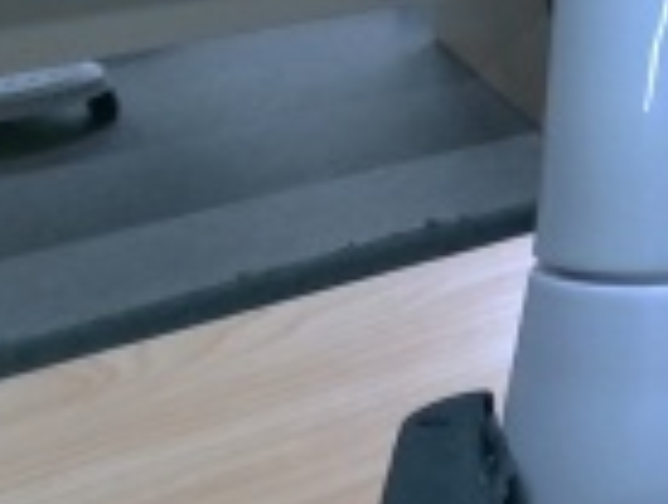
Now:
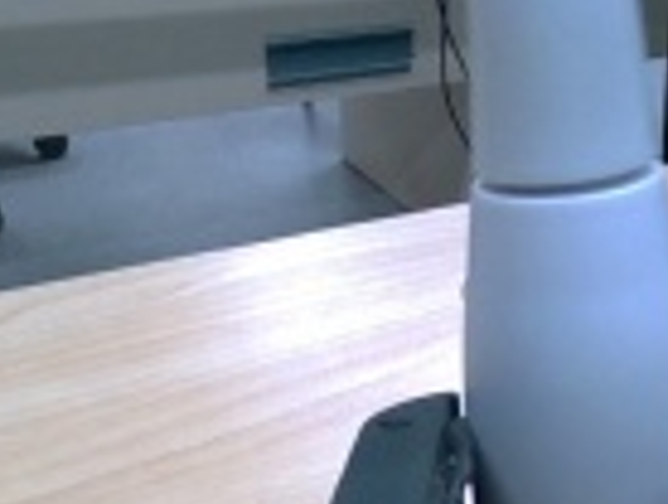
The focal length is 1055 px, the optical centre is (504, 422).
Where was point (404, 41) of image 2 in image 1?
out of view
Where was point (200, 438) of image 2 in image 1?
hidden
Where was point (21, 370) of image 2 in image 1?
[314, 376]
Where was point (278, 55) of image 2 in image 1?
out of view
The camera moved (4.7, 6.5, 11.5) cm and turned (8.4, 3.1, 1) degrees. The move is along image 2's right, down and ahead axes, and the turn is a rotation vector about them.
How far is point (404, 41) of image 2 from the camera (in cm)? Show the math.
Match in image 1: out of view, so can't triangulate
Depth ≈ 138.8 cm
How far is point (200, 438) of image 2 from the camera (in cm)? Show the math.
Match in image 1: hidden, so can't triangulate
Depth ≈ 30.7 cm
